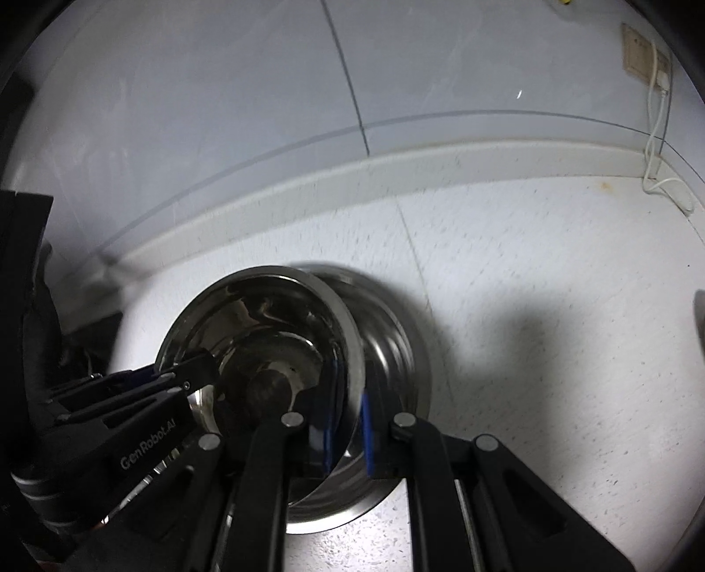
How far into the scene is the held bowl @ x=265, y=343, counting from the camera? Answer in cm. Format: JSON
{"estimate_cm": 16.3}
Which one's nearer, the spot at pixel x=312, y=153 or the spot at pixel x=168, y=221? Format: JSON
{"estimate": "spot at pixel x=312, y=153"}
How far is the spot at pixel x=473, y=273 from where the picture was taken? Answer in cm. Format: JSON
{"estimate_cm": 21.9}
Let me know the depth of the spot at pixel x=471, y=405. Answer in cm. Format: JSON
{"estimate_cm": 16.5}
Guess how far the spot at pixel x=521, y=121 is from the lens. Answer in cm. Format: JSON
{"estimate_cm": 22.2}
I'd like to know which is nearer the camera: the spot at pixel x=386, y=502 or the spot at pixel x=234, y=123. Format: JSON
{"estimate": "spot at pixel x=386, y=502"}
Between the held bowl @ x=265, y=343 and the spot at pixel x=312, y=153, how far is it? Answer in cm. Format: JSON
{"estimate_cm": 22.3}
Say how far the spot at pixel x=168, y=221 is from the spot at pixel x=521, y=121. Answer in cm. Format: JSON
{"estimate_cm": 49.6}
